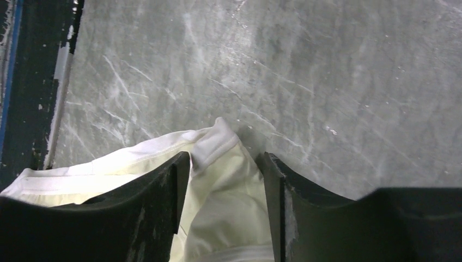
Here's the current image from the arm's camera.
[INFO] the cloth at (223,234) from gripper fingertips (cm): 4.4
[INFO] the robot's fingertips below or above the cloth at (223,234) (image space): above
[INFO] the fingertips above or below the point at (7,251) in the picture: above
